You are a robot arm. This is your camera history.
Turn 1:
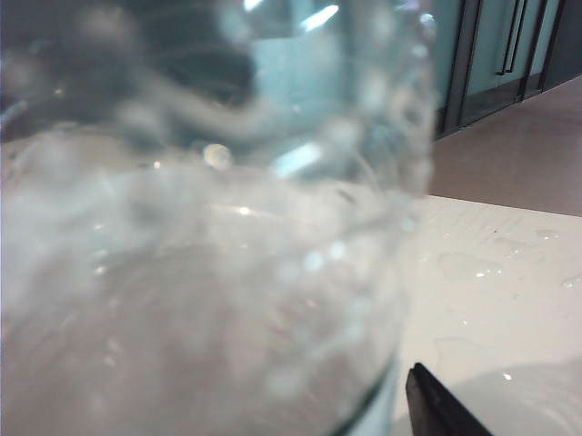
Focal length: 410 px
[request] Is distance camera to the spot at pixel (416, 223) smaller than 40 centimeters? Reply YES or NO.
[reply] YES
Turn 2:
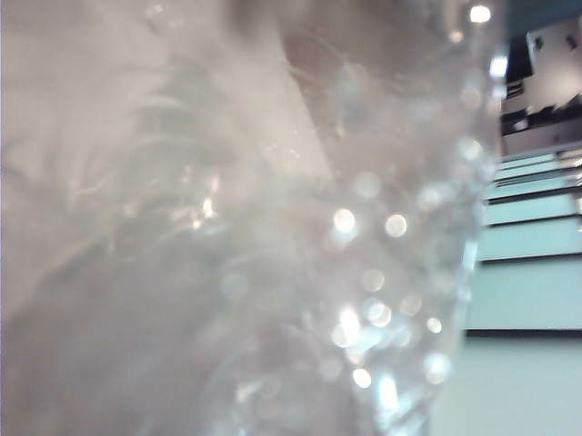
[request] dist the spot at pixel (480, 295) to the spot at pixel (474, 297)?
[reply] 4.6 centimeters
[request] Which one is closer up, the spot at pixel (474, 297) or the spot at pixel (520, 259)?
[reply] the spot at pixel (474, 297)
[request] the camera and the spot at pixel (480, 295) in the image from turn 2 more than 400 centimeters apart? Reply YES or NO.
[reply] NO
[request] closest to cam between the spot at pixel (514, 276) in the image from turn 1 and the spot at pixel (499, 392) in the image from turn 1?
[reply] the spot at pixel (499, 392) in the image from turn 1
